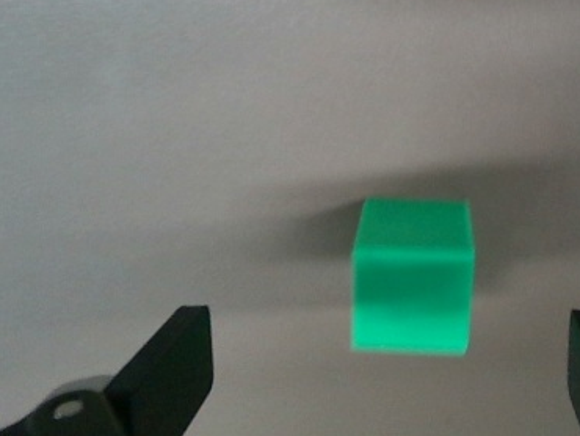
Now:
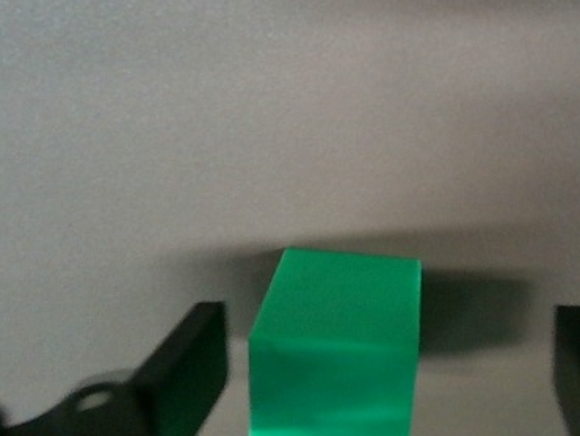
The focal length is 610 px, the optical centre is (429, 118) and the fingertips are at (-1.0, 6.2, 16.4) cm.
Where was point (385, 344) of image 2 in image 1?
[448, 254]
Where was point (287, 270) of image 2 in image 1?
[370, 211]
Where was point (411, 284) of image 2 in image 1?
[463, 219]
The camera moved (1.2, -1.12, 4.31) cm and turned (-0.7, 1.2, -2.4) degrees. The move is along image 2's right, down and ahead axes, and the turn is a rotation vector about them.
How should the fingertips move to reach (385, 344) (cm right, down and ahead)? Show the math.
Same point in image 1: (448, 254)
Lens distortion: small
Corrected for the turn = (448, 254) rotated by (0.7, -1.2, 2.4) degrees = (430, 247)
Parallax in y = 247 - 344 = -97 px
Pixels from centre = 247 - 118 = 129 px
Depth = (focal length * move down - pixels from centre * move ahead) / parallax = (610 * (-1.12) - 129 * 4.31) / (-97) = (-683.2 - 555.99) / (-97) = -1239.19 / (-97) = 12.8 cm
Right of the camera = (x - centre x) * depth / focal length = (385 - 429) * 12.8 / 610 = -0.9 cm
Down from the camera = (y - centre y) * depth / focal length = (344 - 118) * 12.8 / 610 = 4.7 cm
From the fingertips = (right, down, depth) - fingertips = (-0.9, 4.7, 12.8) - (-1.0, 6.2, 16.4) = (0.1, -1.5, -3.6) cm
Would the fingertips close on that exact spot? maybe
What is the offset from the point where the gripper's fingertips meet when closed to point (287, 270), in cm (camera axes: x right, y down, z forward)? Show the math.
Same point in image 1: (370, 211)
Lens distortion: small
Corrected for the turn = (370, 211) rotated by (0.7, -1.2, 2.4) degrees = (354, 201)
Parallax in y = 201 - 270 = -69 px
Pixels from centre = 201 - 118 = 83 px
Depth = (focal length * move down - pixels from centre * move ahead) / parallax = (610 * (-1.12) - 83 * 4.31) / (-69) = (-683.2 - 357.73) / (-69) = -1040.93 / (-69) = 15.1 cm
Right of the camera = (x - centre x) * depth / focal length = (287 - 429) * 15.1 / 610 = -3.5 cm
Down from the camera = (y - centre y) * depth / focal length = (270 - 118) * 15.1 / 610 = 3.8 cm
From the fingertips = (right, down, depth) - fingertips = (-3.5, 3.8, 15.1) - (-1.0, 6.2, 16.4) = (-2.5, -2.4, -1.3) cm
Would the fingertips close on that exact spot? no
